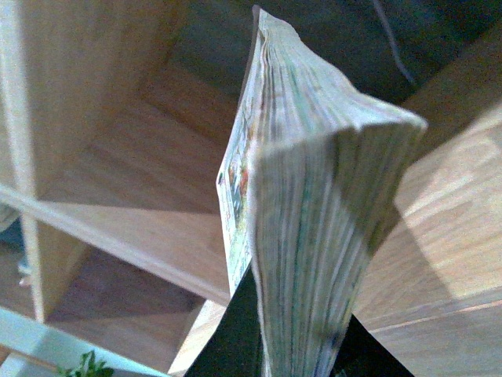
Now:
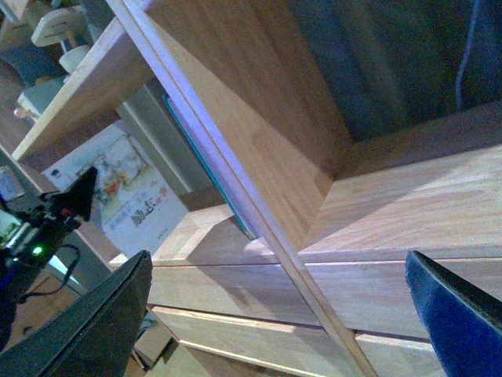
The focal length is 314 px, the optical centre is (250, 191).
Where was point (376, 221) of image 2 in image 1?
[377, 272]
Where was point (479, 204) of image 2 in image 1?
[473, 224]
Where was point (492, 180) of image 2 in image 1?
[476, 182]
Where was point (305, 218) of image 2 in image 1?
hidden
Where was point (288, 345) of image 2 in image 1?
out of view
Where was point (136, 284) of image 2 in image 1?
on the gripper
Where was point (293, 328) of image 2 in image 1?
out of view
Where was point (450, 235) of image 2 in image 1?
[455, 279]
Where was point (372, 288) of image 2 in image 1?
[408, 347]
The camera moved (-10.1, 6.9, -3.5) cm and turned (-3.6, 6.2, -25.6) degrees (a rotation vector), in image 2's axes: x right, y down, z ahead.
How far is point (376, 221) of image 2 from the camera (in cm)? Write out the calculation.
Match in image 1: (377, 272)
Lens distortion: small
Without the rotation = (377, 272) rotated by (3.6, -6.2, 25.6) degrees = (298, 287)
Parallax in x = 298 - 376 = -78 px
Pixels from centre = 298 - 250 = 48 px
Depth = (focal length * move right - pixels from centre * move ahead) / parallax = (314 * (-10.1) - 48 * (-3.5)) / (-78) = (-3171.4 - (-168)) / (-78) = -3003.4 / (-78) = 38.5 cm
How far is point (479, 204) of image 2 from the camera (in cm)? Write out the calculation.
Match in image 1: (473, 224)
Lens distortion: small
Without the rotation = (473, 224) rotated by (3.6, -6.2, 25.6) degrees = (395, 282)
Parallax in x = 395 - 479 = -84 px
Pixels from centre = 395 - 250 = 145 px
Depth = (focal length * move right - pixels from centre * move ahead) / parallax = (314 * (-10.1) - 145 * (-3.5)) / (-84) = (-3171.4 - (-507.5)) / (-84) = -2663.9 / (-84) = 31.7 cm
